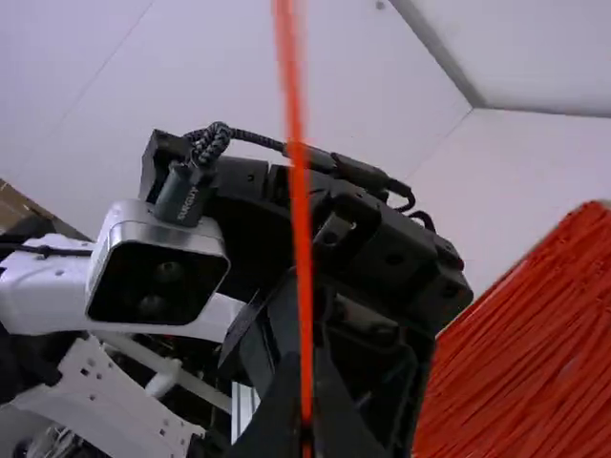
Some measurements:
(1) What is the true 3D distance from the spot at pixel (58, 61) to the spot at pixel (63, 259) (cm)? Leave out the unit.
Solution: 58.3
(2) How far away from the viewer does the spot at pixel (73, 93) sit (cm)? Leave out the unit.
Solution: 68.2
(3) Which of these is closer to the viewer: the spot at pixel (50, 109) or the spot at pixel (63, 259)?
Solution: spot at pixel (63, 259)
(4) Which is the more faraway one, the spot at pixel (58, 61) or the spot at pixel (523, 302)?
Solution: spot at pixel (58, 61)
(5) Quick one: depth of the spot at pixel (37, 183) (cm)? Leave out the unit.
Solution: 72.4
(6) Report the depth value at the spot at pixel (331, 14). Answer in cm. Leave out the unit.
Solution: 71.3
